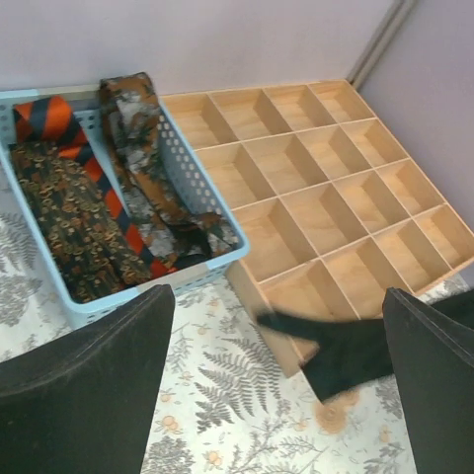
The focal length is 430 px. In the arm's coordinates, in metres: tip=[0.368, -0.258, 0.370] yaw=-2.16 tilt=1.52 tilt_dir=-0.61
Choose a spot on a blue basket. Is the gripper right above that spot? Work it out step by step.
Blue basket: at (201, 197)
Spot straight below the gripper: (137, 462)
Error right in the image ≈ 0.010 m
Error up in the image ≈ 0.305 m
Image right, in the arm's axes = (cos(yaw), sin(yaw)) = (cos(-2.16), sin(-2.16)) = (-0.556, -0.831)
Image up, in the arm's axes = (-sin(yaw), cos(yaw)) = (0.831, -0.556)
Move = error right × image right + error up × image up = 0.010 × (-0.556, -0.831) + 0.305 × (0.831, -0.556) = (0.248, -0.178) m
Goal = tip + move = (0.368, -0.258) + (0.248, -0.178) = (0.616, -0.436) m
Length of the move = √(0.248² + (-0.178)²) = 0.305 m
Lined up (within 0.02 m)? 0.305 ≥ 0.02, so no
